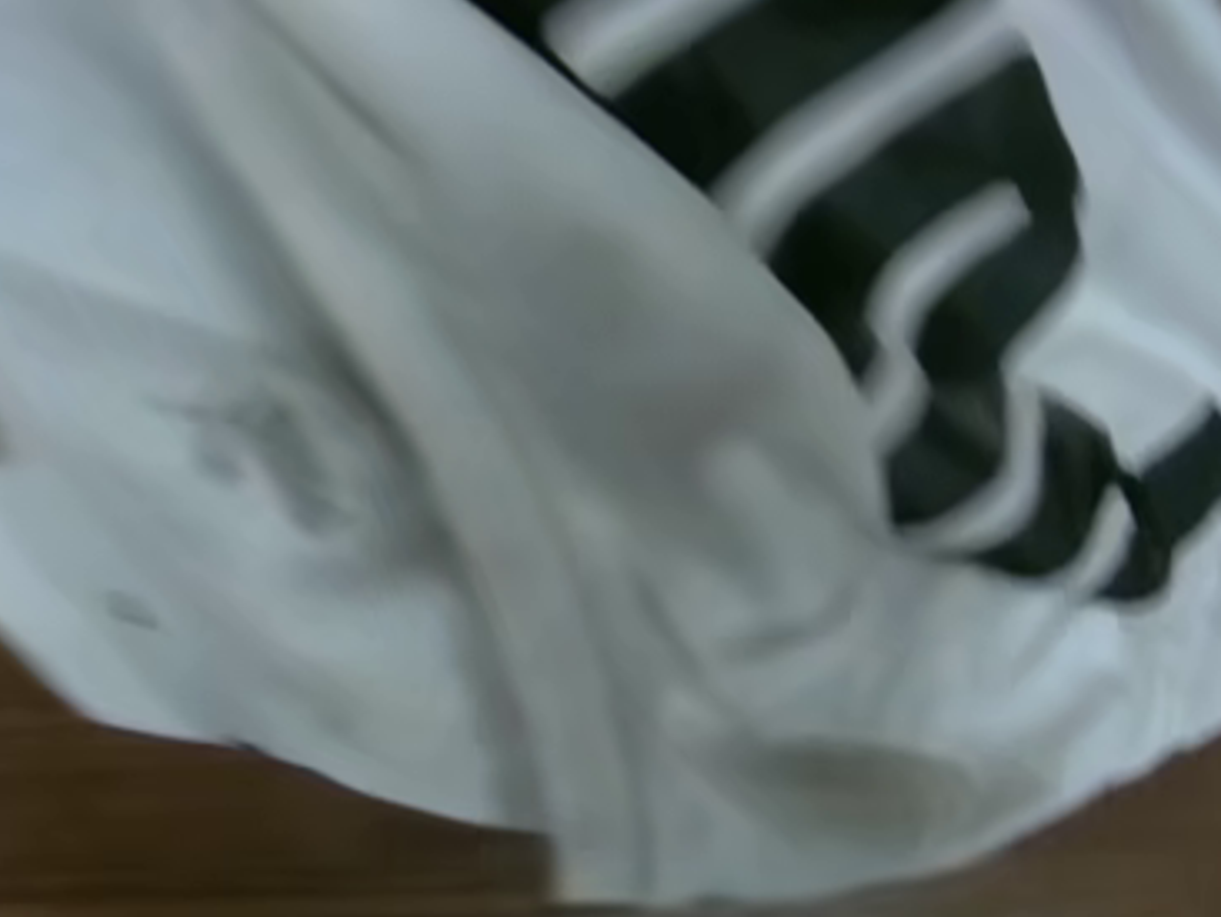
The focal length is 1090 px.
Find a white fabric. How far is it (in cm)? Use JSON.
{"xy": [418, 518], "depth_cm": 15.0}
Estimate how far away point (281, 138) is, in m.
0.126
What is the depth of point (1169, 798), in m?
0.274
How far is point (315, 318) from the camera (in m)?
0.134
